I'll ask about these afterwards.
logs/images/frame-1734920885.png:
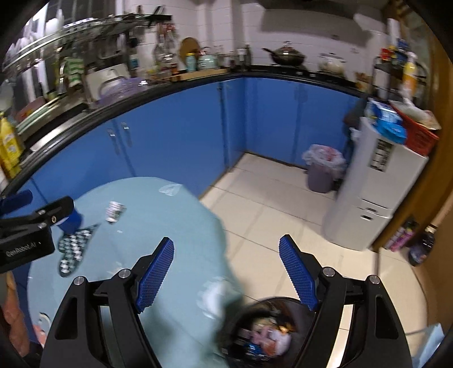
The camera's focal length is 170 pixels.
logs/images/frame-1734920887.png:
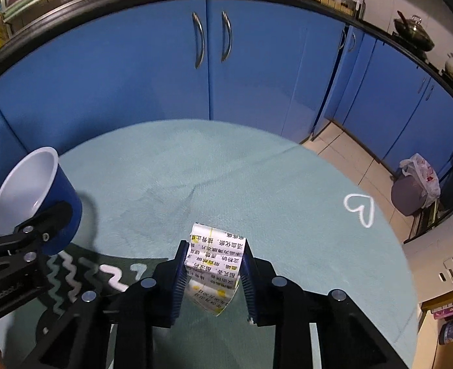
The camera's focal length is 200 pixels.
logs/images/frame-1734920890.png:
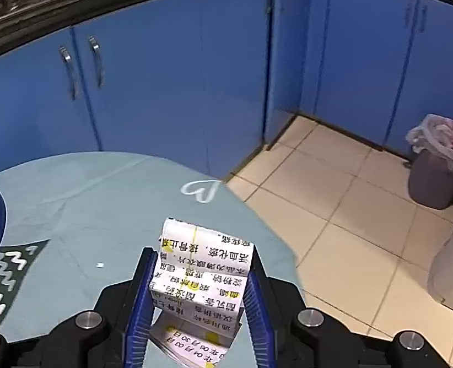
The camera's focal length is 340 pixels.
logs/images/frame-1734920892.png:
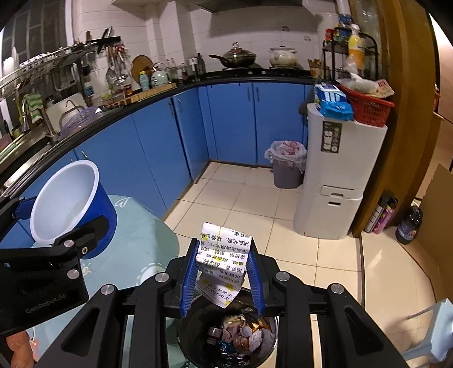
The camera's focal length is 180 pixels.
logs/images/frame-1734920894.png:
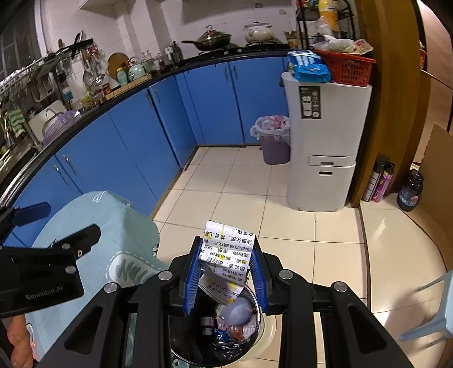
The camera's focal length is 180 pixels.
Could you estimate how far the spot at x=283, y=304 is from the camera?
about 6 cm

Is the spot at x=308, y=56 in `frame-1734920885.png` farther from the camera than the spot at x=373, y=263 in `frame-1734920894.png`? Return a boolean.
true

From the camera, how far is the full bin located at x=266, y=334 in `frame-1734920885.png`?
about 42 cm

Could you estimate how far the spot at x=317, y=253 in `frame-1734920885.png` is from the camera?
about 86 cm

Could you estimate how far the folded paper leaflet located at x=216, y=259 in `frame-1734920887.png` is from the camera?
about 10 cm

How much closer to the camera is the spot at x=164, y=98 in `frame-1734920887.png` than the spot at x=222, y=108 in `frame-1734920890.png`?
72 cm

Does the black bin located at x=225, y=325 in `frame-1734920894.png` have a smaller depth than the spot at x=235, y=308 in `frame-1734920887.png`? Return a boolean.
false

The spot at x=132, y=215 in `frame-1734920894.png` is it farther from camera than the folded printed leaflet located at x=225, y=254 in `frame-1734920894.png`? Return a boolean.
true

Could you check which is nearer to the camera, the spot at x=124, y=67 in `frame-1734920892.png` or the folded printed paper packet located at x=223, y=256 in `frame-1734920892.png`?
the folded printed paper packet located at x=223, y=256 in `frame-1734920892.png`

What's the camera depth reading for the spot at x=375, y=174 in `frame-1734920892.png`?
about 69 cm

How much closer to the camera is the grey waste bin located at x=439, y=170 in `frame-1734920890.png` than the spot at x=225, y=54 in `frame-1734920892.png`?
19 cm

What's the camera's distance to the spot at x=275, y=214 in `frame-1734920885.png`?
about 110 cm

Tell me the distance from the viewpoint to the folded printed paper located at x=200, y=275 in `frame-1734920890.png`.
about 11 cm

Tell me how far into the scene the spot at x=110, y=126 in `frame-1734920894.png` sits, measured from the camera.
about 79 cm

